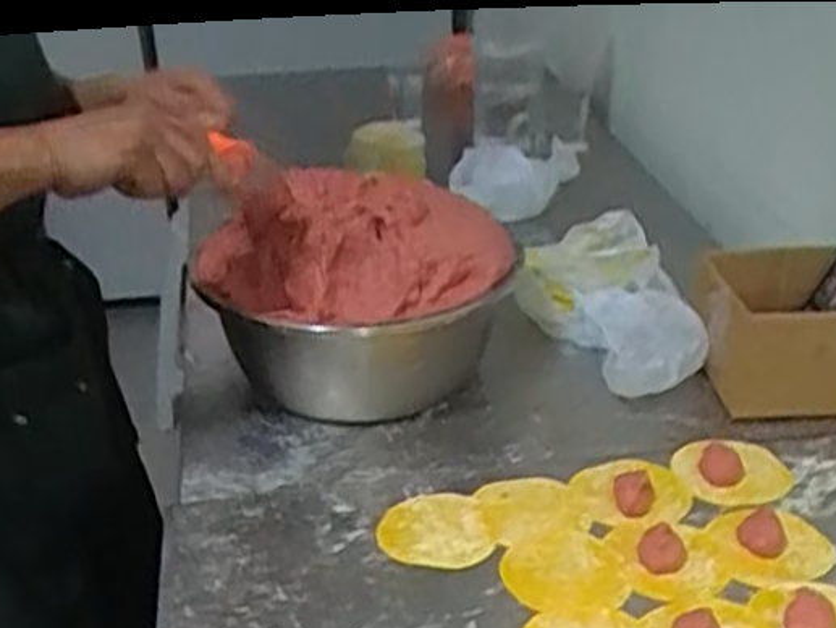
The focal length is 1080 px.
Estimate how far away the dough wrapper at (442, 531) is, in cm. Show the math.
Endpoints: (375, 539), (494, 540)
True size ≈ 8.9 cm
Size in pixels = √((494 − 375)² + (540 − 539)²) = 119 px
Distance = focal length × true size ÷ size in pixels = 1080 × 8.9 ÷ 119 = 80.8 cm
